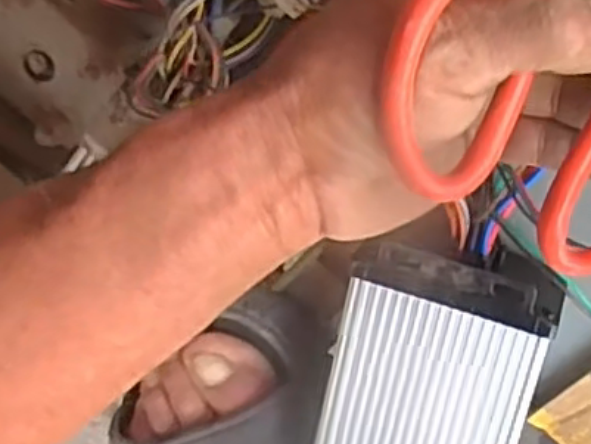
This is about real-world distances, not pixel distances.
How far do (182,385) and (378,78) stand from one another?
25.4 cm

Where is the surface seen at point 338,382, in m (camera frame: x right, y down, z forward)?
(0.022, 0.070, 0.393)

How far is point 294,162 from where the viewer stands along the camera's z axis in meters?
0.260

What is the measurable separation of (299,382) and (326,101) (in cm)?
23.5

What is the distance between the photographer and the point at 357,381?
0.391 metres

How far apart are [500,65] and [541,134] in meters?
0.076

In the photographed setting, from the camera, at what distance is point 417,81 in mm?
235

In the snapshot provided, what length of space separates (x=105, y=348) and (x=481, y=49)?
136mm

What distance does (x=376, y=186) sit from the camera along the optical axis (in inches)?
10.75

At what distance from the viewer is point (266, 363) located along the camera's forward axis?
44.8cm

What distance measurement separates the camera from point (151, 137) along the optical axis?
0.859 feet

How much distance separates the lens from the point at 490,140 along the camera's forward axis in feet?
0.833

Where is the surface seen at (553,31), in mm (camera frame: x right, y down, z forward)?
(71, -53, 227)

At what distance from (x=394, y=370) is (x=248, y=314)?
0.271 ft

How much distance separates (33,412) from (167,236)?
59 mm

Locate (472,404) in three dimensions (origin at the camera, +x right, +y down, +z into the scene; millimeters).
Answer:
(81, 83, 390)

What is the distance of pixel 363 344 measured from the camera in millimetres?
382

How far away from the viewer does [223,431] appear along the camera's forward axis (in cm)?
45.2
